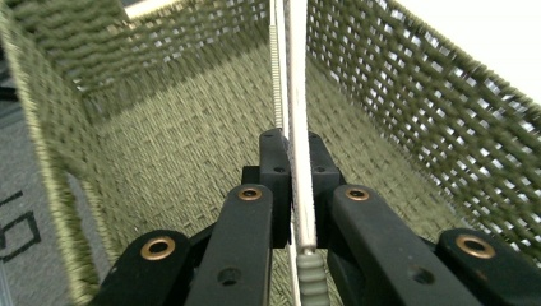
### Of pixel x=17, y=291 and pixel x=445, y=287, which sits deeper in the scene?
pixel x=17, y=291

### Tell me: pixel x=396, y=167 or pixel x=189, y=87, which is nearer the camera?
Pixel x=396, y=167 is nearer the lens.

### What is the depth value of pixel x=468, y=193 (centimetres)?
Around 23.0 centimeters.

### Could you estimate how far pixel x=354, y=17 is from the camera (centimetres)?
About 24.4 centimeters.

